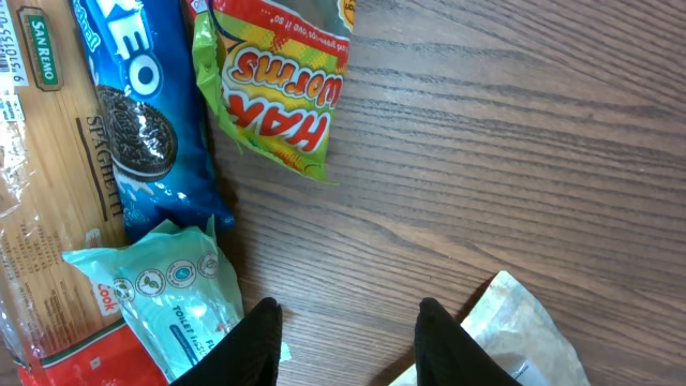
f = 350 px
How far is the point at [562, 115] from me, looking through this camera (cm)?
Approx. 21.4 centimetres.
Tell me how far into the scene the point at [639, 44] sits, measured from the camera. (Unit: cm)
Approx. 20.5 centimetres.
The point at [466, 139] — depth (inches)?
Approx. 8.4 inches.
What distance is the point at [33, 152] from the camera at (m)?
Approx. 0.159 metres.
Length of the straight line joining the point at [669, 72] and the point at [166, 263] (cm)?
Approx. 31.1 centimetres.
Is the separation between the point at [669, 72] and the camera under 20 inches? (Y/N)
Y.
